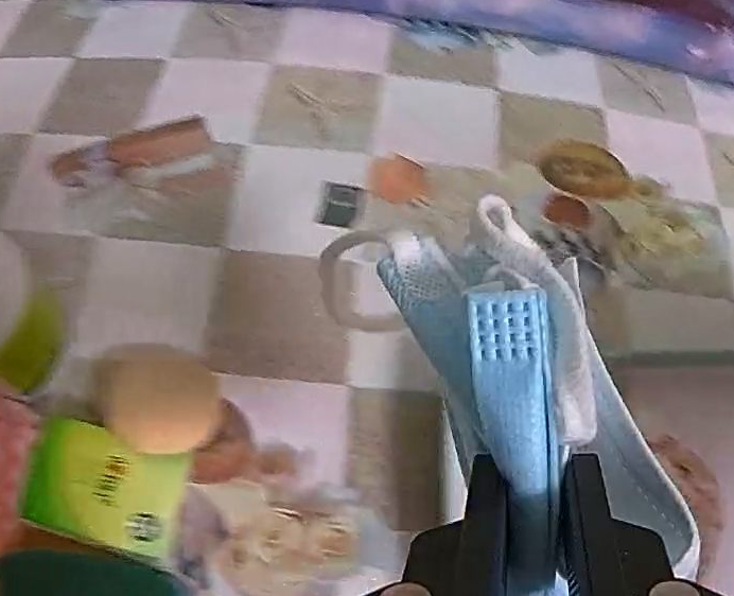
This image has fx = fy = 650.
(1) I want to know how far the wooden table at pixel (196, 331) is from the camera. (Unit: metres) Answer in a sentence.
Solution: I can't find the wooden table in this picture.
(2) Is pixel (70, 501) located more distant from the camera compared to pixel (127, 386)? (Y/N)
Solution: N
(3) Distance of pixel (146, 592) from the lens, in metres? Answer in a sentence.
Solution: The camera is 0.208 m from pixel (146, 592).
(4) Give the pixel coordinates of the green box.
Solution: (103, 478)
